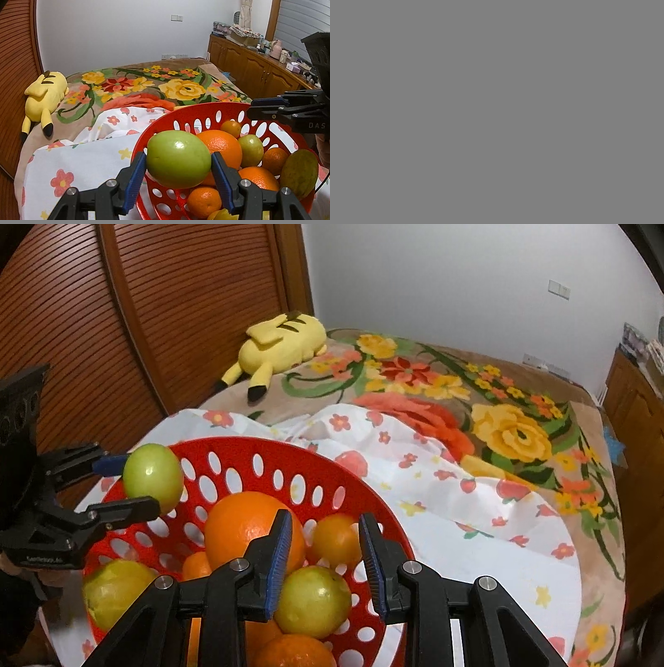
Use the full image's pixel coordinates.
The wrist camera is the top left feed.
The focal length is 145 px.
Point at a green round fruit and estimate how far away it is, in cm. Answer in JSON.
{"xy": [178, 158], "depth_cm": 10.2}
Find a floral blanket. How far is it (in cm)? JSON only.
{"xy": [180, 86], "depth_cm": 100.8}
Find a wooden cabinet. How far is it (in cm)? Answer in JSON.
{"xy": [251, 65], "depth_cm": 143.9}
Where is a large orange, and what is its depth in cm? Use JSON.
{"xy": [223, 147], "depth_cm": 17.0}
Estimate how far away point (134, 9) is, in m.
1.36
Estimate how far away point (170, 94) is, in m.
0.92
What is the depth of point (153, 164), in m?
0.10
